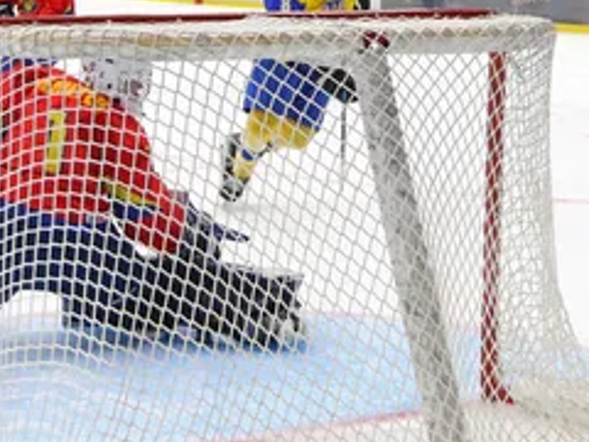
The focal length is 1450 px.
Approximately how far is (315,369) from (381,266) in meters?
0.34

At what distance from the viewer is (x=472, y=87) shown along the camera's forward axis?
262cm

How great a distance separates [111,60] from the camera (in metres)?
2.23

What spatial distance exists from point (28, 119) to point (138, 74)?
16.2 inches

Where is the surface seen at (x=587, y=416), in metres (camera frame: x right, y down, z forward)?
(0.54, 0.36, 2.74)

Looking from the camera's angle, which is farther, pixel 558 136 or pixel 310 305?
pixel 558 136

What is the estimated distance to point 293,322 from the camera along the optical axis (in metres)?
2.72

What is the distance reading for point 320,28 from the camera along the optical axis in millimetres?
2306

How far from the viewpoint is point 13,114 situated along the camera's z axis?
104 inches

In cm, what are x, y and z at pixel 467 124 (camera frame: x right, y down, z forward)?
(31, -17, 262)

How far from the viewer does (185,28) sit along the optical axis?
220 cm

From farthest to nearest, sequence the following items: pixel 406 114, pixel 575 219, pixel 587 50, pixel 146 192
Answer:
pixel 587 50 → pixel 575 219 → pixel 146 192 → pixel 406 114

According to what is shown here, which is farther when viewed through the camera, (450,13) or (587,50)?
(587,50)

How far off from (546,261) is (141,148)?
0.78 meters

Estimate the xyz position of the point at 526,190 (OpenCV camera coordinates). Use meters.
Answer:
(0.42, -0.06, 2.65)

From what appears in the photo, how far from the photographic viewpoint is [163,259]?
2796 mm

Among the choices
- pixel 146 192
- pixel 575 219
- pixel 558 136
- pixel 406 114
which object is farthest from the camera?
pixel 558 136

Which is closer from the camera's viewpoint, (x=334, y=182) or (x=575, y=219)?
(x=334, y=182)

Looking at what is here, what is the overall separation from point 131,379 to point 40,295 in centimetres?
47

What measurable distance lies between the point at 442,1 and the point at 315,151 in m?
10.2

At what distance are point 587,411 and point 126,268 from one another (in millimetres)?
907

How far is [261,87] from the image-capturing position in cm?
310

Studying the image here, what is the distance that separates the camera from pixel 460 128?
103 inches
